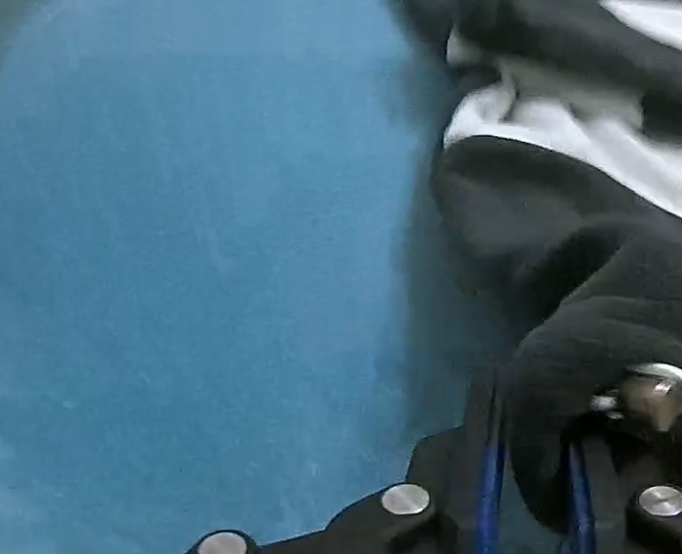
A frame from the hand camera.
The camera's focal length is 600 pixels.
distance between the blue blanket at (x=126, y=174) and the spot at (x=57, y=360): 9.6 cm
the blue blanket at (x=126, y=174) camera distance: 25.7 cm
depth to the spot at (x=235, y=370): 20.5 cm
est. distance the spot at (x=460, y=52) to the spot at (x=524, y=199): 12.5 cm
the spot at (x=52, y=303) z-depth: 21.1 cm
the spot at (x=57, y=360) camera depth: 19.7 cm
depth to the spot at (x=524, y=199): 23.0 cm
